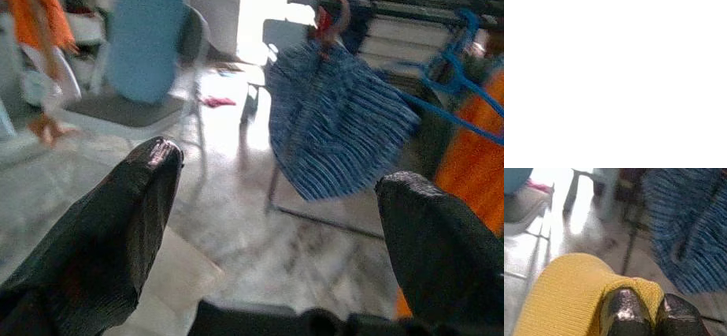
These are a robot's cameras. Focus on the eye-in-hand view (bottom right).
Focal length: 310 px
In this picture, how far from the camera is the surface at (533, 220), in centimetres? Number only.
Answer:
101.3
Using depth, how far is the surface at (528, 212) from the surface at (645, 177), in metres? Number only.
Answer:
0.395
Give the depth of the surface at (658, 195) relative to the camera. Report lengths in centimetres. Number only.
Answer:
88.0
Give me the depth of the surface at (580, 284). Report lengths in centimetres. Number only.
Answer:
10.6
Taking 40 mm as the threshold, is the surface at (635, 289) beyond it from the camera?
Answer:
Yes
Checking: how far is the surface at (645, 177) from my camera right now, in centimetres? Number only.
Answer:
93.9
